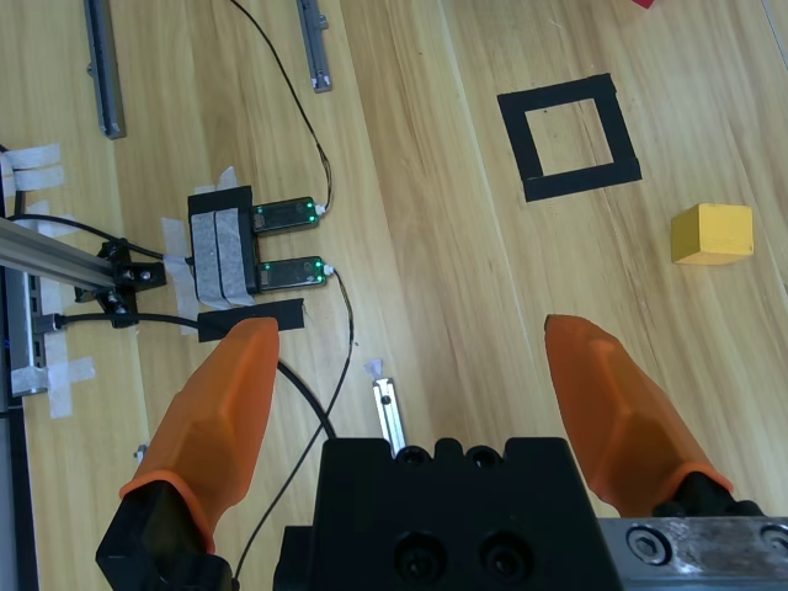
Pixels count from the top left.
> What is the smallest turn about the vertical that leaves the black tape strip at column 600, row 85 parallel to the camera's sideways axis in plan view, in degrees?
12 degrees
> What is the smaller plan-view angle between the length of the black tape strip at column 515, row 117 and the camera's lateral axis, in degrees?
76 degrees
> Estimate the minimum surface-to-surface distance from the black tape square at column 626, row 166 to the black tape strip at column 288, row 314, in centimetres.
21 cm
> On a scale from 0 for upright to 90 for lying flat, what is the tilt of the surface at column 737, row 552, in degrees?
44 degrees
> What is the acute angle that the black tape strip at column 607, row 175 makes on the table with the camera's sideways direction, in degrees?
12 degrees
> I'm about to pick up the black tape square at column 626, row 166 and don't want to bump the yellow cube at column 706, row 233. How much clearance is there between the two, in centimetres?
4 cm
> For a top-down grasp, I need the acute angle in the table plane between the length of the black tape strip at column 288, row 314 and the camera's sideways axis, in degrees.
8 degrees
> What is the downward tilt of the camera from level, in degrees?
80 degrees
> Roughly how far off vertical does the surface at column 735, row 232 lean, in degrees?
89 degrees
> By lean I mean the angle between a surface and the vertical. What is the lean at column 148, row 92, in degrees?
90 degrees
